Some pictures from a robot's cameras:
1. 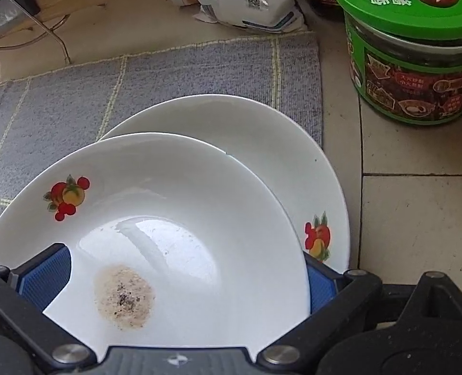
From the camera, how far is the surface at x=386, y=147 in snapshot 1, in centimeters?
The camera's distance to the surface at x=386, y=147 in snapshot 1 comes out to 20.7 cm.
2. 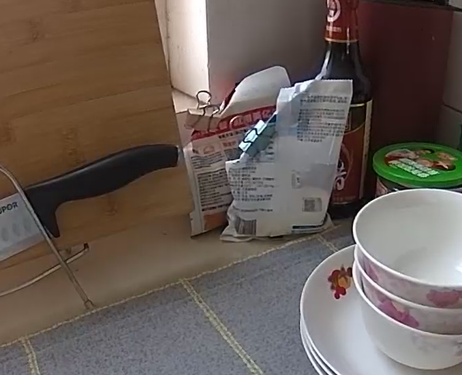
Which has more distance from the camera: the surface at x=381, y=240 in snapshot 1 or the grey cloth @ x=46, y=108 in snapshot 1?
Between the grey cloth @ x=46, y=108 in snapshot 1 and the surface at x=381, y=240 in snapshot 1, the one lying at greater depth is the grey cloth @ x=46, y=108 in snapshot 1.
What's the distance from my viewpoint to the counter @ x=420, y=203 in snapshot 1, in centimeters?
The counter @ x=420, y=203 in snapshot 1 has a depth from the camera of 18.7 cm.
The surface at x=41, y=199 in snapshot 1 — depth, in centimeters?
Relative to the camera, the surface at x=41, y=199 in snapshot 1 sits at a depth of 17.1 cm.
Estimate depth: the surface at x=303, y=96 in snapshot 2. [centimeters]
The distance from the camera to the surface at x=303, y=96 in snapshot 2 is 41.2 cm.
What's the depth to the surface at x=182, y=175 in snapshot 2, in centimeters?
From where the picture was taken, the surface at x=182, y=175 in snapshot 2 is about 38.9 cm away.
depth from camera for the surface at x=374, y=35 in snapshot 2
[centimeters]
The depth of the surface at x=374, y=35 in snapshot 2 is 47.6 cm.
